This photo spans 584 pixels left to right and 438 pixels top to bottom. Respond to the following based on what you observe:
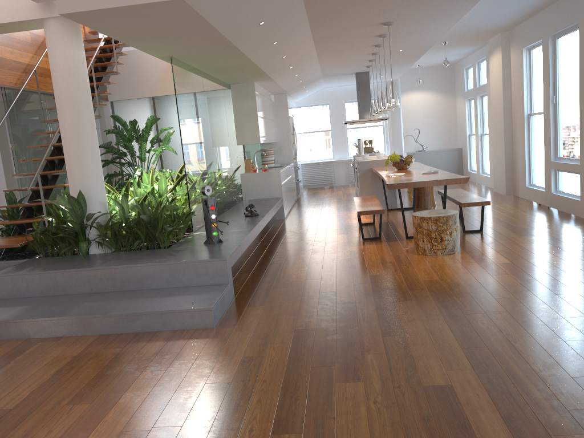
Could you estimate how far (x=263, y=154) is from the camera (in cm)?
956

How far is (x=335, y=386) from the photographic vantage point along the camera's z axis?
102 inches

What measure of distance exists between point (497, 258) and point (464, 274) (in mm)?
637

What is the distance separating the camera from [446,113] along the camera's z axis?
12325 mm

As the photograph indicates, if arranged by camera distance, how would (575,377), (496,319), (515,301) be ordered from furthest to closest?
(515,301)
(496,319)
(575,377)

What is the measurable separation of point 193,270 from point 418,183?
2.69 meters

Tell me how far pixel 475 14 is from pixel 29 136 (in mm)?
6199

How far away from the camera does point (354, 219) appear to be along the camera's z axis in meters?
7.75

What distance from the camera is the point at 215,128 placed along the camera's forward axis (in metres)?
7.02

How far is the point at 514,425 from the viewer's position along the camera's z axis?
2.12 meters

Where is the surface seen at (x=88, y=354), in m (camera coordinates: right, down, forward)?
(-1.35, 0.90, 3.35)

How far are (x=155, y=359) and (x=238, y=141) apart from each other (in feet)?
18.4

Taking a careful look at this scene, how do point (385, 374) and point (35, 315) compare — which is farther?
point (35, 315)

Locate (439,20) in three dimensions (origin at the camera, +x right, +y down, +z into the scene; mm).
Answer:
(1763, -2377, 6049)

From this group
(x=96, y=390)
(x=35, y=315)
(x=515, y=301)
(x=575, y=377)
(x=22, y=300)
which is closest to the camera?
(x=575, y=377)

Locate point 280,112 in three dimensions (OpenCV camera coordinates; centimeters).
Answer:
(-25, -225, 1065)

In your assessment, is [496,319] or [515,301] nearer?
[496,319]

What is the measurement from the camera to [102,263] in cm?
442

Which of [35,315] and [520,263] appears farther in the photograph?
[520,263]

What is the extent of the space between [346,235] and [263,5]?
3.17m

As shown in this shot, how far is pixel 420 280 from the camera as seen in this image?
169 inches

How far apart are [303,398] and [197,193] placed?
3738 millimetres

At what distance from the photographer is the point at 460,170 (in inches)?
477
